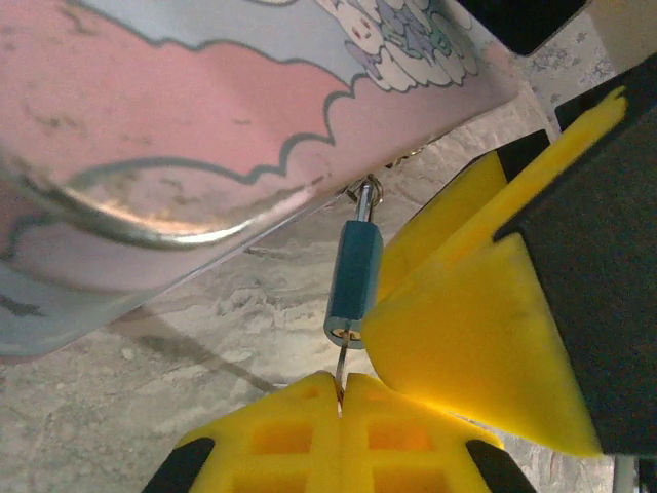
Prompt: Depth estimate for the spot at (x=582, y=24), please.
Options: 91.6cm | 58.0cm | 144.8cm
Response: 58.0cm

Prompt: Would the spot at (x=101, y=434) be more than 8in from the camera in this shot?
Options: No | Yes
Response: No

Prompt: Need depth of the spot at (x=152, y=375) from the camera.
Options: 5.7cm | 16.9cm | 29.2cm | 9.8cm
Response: 9.8cm

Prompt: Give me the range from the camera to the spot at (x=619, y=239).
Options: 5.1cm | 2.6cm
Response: 5.1cm

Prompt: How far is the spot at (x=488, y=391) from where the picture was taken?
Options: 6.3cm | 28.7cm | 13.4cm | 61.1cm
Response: 6.3cm

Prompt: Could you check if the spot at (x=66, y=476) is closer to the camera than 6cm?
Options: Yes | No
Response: No

